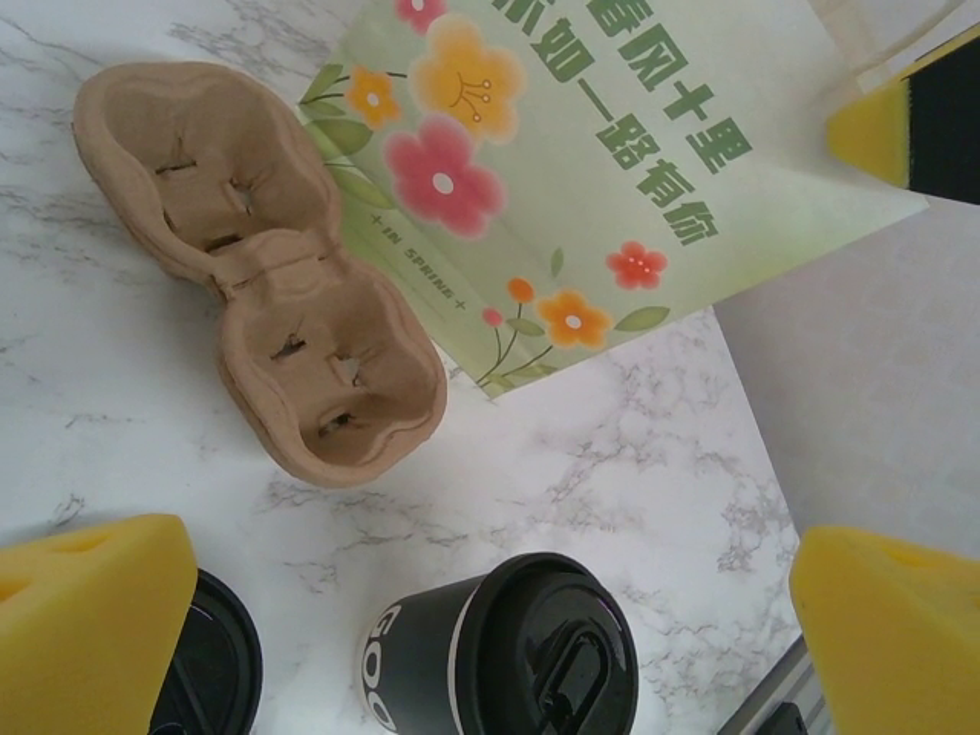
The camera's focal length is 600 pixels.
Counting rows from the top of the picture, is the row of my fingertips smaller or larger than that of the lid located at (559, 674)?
Smaller

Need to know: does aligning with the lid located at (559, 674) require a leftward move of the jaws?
No

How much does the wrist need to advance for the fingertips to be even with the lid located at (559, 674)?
0.066 meters

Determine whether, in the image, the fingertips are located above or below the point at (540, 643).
Above

